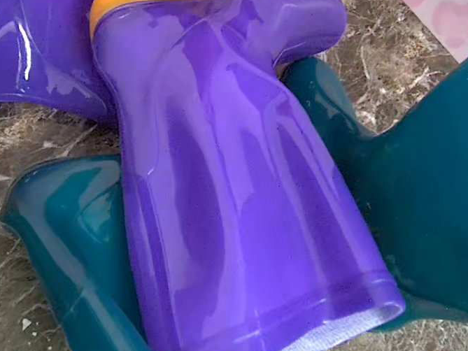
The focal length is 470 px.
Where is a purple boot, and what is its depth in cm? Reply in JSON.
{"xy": [264, 280], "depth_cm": 25.5}
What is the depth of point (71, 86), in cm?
38.4
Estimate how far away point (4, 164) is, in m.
0.38
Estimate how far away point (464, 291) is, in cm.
27.7
